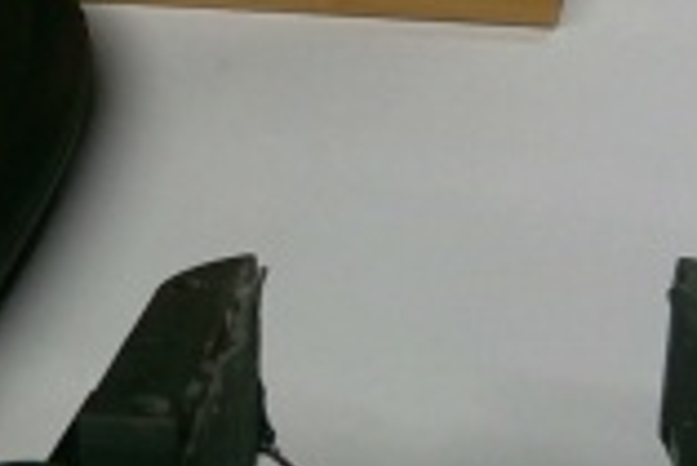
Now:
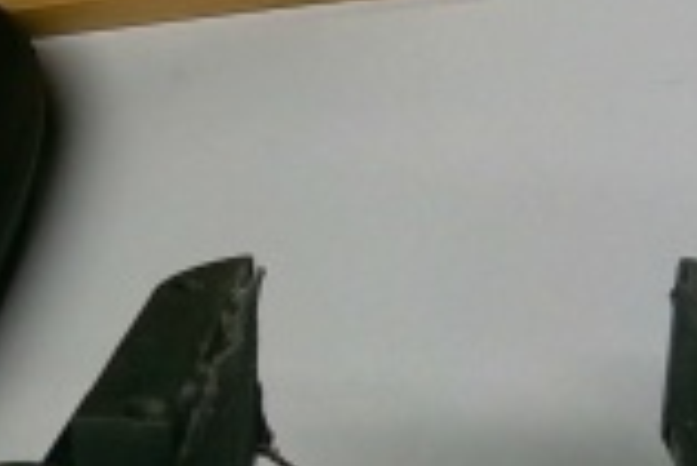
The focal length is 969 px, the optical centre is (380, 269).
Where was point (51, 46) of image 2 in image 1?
[96, 13]
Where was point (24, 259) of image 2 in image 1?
[52, 224]
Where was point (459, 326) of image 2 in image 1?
[506, 354]
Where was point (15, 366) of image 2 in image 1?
[39, 331]
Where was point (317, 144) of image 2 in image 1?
[368, 155]
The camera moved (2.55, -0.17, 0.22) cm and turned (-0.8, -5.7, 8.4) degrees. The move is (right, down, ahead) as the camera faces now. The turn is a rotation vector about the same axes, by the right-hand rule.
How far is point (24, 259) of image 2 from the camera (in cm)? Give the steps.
Match in image 1: (52, 224)
Lens distortion: small
With the camera's turn undone = (52, 224) rotated by (0.8, 5.7, -8.4) degrees = (152, 252)
Disparity in x = 152 - 24 = 128 px
Pixels from centre = 152 - 380 = -228 px
Depth = (focal length * move right - pixels from centre * move ahead) / disparity = (969 * 2.55 - (-228) * 0.22) / 128 = (2470.95 - (-50.16)) / 128 = 2521.11 / 128 = 19.7 cm
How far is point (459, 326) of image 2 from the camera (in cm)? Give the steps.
Match in image 1: (506, 354)
Lens distortion: small
With the camera's turn undone = (506, 354) rotated by (0.8, 5.7, -8.4) degrees = (615, 315)
Disparity in x = 615 - 459 = 156 px
Pixels from centre = 615 - 380 = 235 px
Depth = (focal length * move right - pixels from centre * move ahead) / disparity = (969 * 2.55 - 235 * 0.22) / 156 = (2470.95 - 51.7) / 156 = 2419.25 / 156 = 15.5 cm
